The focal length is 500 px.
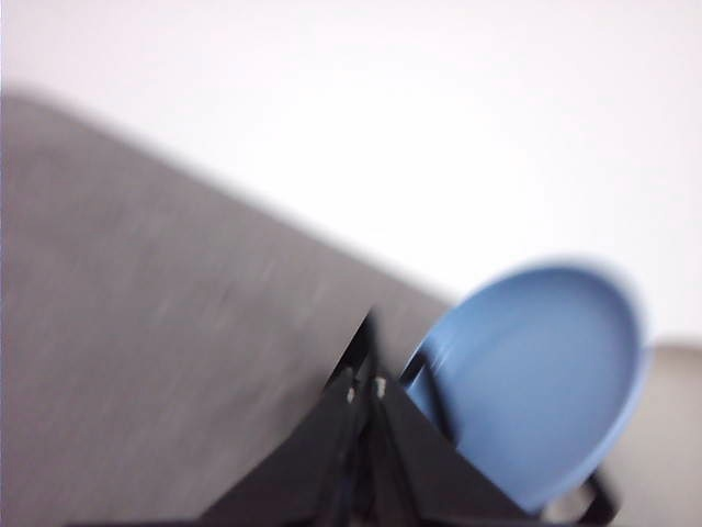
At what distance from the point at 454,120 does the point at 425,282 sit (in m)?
0.253

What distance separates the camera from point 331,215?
0.749 meters

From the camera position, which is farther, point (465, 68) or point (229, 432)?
point (465, 68)

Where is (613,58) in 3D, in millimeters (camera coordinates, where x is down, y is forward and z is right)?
(-261, 642, 318)

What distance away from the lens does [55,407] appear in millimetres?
278

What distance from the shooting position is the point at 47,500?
0.234m

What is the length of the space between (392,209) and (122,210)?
1.224ft

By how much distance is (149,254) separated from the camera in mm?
460

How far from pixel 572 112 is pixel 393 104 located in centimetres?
24.0

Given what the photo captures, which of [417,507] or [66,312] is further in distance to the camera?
[66,312]

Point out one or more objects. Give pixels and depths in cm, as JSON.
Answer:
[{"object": "blue plate", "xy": [538, 384], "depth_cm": 35.4}]

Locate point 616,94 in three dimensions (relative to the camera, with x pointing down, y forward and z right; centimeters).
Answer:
(-22.1, 65.9, 33.1)

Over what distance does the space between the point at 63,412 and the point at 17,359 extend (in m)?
0.047

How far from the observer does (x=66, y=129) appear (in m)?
0.626

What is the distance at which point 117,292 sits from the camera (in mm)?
390

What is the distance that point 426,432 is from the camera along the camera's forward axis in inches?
3.61

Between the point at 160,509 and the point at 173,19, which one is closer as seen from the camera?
the point at 160,509

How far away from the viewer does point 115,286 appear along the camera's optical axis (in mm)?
395
